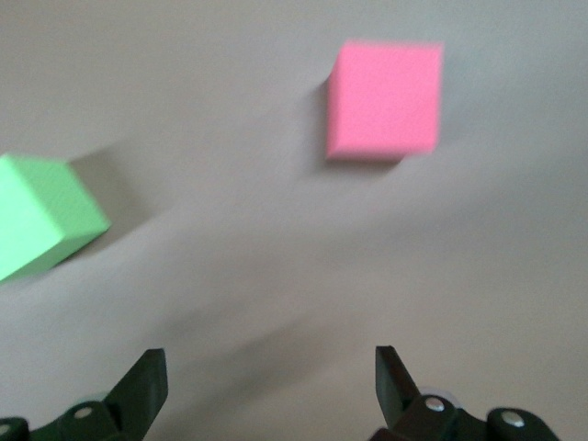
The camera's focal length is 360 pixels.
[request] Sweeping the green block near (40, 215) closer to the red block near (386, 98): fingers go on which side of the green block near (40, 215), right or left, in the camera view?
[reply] left
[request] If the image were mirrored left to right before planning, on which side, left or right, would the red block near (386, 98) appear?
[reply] left
